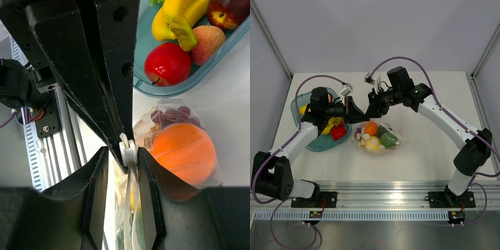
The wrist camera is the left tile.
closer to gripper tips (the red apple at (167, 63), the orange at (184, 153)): the orange
